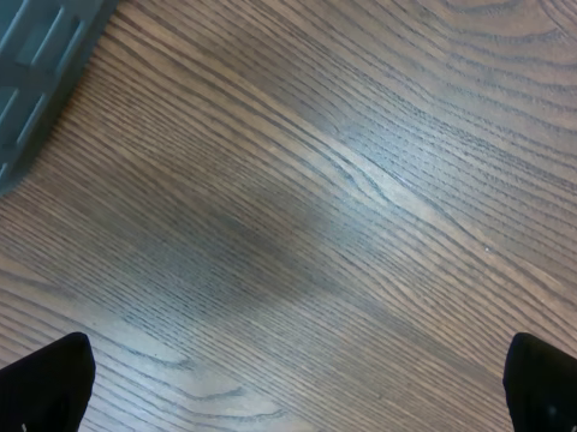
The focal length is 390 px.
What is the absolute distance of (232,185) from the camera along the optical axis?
0.752 feet

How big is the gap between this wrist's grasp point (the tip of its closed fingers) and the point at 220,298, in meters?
0.150

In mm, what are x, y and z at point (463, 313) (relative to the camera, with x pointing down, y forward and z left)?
(63, 246, -112)

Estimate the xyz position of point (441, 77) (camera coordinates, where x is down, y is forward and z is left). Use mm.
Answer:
(-81, 225, -89)

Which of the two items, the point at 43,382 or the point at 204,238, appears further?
the point at 204,238

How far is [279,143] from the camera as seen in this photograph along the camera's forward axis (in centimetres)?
22.7

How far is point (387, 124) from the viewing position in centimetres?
22.8

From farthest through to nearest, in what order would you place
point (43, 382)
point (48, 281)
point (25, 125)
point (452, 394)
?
1. point (452, 394)
2. point (48, 281)
3. point (25, 125)
4. point (43, 382)

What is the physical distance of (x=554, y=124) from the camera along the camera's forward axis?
231 mm

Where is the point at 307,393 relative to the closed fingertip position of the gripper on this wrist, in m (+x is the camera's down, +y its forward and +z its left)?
(0.080, 0.155, -0.012)

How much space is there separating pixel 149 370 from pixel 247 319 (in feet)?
0.226

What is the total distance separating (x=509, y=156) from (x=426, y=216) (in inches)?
2.43

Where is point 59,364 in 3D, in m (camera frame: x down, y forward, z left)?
(0.030, 0.080, 0.047)

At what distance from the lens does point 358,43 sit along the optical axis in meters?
0.221

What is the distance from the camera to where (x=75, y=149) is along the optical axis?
0.223m

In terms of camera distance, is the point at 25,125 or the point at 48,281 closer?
the point at 25,125

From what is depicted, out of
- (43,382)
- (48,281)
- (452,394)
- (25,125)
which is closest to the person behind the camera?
(43,382)

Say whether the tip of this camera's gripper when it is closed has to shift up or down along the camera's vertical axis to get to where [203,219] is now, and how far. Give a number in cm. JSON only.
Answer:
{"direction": "up", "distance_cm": 3.2}

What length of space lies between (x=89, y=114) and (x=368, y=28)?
165 mm

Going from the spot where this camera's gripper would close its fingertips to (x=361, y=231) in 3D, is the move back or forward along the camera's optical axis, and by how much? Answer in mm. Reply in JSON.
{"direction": "forward", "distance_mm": 141}

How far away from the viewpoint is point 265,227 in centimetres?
23.3

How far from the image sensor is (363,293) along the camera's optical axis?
0.793ft

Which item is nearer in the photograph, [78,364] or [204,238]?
[78,364]

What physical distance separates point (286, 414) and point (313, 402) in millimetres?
19

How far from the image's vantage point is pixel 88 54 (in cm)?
21.3

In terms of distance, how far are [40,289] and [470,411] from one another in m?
0.284

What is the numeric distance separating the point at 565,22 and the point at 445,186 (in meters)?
0.117
